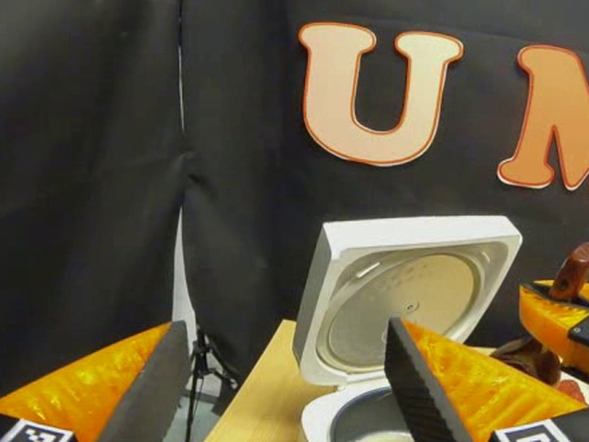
[request] distance from camera to the spot at column 35, row 43 (inches)?
[reply] The spot at column 35, row 43 sits 19.7 inches from the camera.
[request] What distance is the spot at column 502, row 177 from the camera at (inches)?
[reply] The spot at column 502, row 177 appears at a camera distance of 30.7 inches.
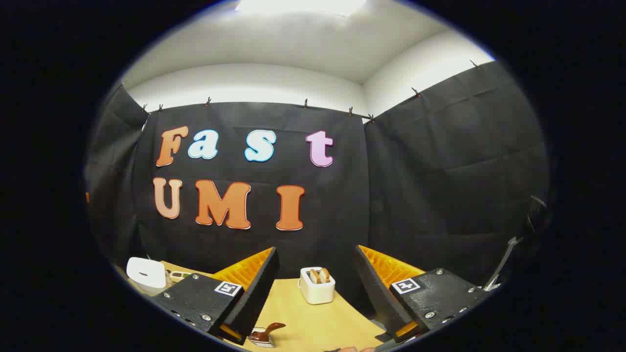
[request] distance from camera to the spot at column 351, row 263 (inches)?
[reply] The spot at column 351, row 263 sits 37.5 inches from the camera.
[request] What distance is the spot at column 209, row 208 from the camera at (inches)?
[reply] The spot at column 209, row 208 appears at a camera distance of 31.1 inches.
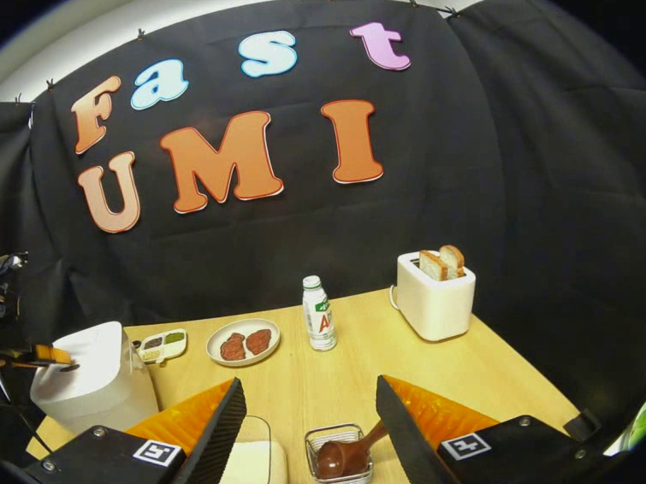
[request] distance from camera to the bottle at column 317, row 314 (inches)?
[reply] The bottle at column 317, row 314 sits 22.8 inches from the camera.
[request] What distance is the pale rice container at column 249, row 468 from the camera at (inches)?
[reply] The pale rice container at column 249, row 468 appears at a camera distance of 10.7 inches.
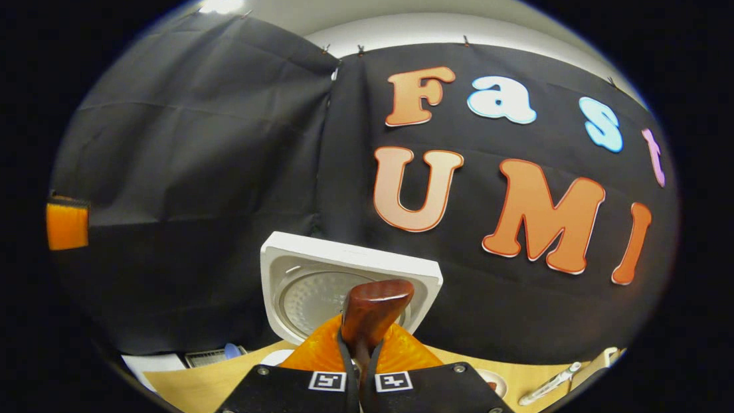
[request] distance from camera to the open lid at column 303, row 275 (inches)?
[reply] The open lid at column 303, row 275 sits 10.6 inches from the camera.
[request] What distance is the wooden spoon at column 372, row 311 from the camera at (inches)?
[reply] The wooden spoon at column 372, row 311 appears at a camera distance of 3.3 inches.
